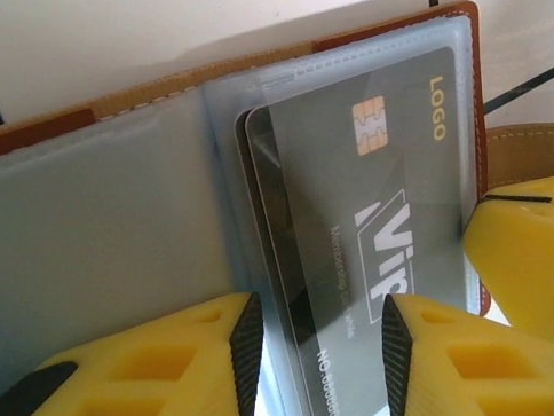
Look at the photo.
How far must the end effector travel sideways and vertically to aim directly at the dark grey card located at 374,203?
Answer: right 12 millimeters / up 18 millimeters
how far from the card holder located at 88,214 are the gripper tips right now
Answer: 50 millimeters
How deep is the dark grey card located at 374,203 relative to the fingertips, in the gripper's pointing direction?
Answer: 15 millimeters
